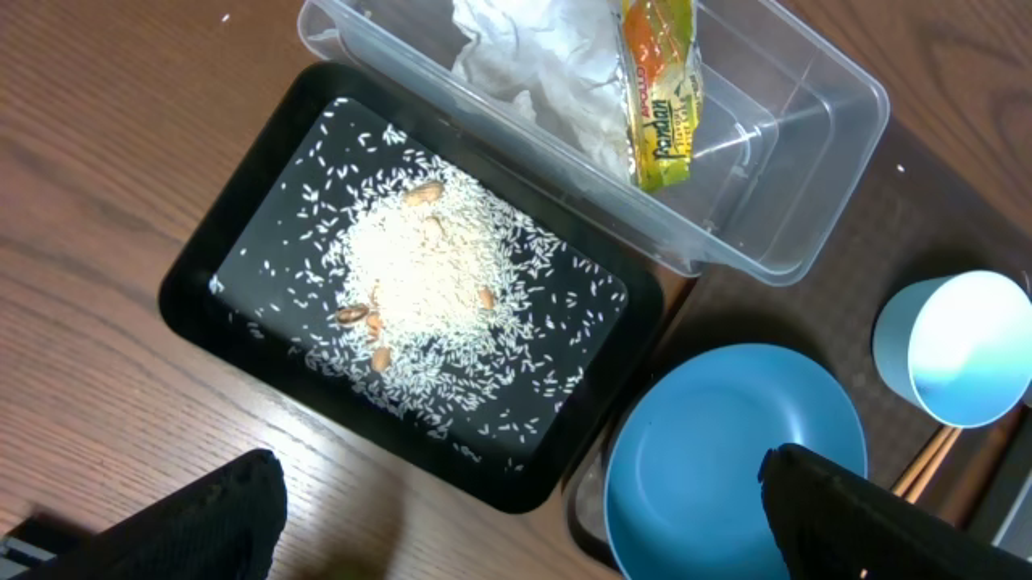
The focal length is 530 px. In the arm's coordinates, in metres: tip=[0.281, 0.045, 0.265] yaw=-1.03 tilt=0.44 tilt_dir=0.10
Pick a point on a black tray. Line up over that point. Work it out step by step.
Black tray: pixel (199, 314)
Going straight down, the gripper lands at: (440, 317)
Gap right in the picture ≈ -0.154 m
Gap up in the picture ≈ 0.002 m
Picture right, in the arm's axes = (cos(yaw), sin(yaw)) = (cos(-1.03), sin(-1.03)) = (0.515, -0.857)
Picture up, in the arm's axes = (-sin(yaw), cos(yaw)) = (0.857, 0.515)
Move = gap right × picture right + gap up × picture up = -0.154 × (0.515, -0.857) + 0.002 × (0.857, 0.515) = (-0.078, 0.133) m
Goal = tip + move = (0.281, 0.045) + (-0.078, 0.133) = (0.203, 0.178) m
Distance to move = √((-0.078)² + 0.133²) = 0.154 m
Lined up before the move (within 0.02 m)? 0.154 ≥ 0.02, so no
